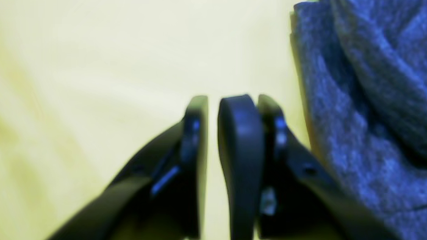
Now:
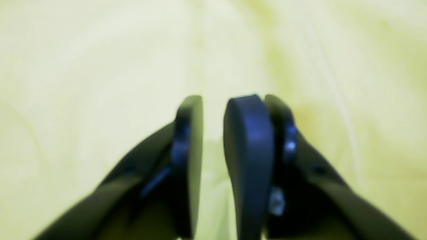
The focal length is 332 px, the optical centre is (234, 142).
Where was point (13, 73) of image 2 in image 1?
out of view
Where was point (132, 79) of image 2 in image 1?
out of view
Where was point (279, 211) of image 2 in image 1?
on the gripper
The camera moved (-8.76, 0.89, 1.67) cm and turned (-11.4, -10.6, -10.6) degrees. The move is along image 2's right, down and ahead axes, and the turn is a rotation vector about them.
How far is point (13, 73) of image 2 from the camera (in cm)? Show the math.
In image 1: out of view, so can't triangulate
Estimated depth ≈ 16.0 cm
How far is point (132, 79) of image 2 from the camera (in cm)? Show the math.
In image 1: out of view, so can't triangulate
Estimated depth ≈ 16.1 cm
